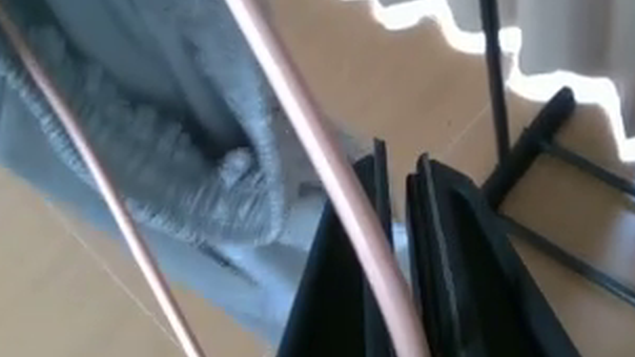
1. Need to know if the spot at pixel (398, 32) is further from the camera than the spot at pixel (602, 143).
Yes
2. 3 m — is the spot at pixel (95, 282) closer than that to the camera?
Yes
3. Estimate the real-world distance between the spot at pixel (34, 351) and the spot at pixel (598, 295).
1.02 m
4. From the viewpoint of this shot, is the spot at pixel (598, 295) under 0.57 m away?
No
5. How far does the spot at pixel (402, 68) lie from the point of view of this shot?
1.37 m
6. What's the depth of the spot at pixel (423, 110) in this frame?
1.31 m
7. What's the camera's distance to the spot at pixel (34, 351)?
1.31 m
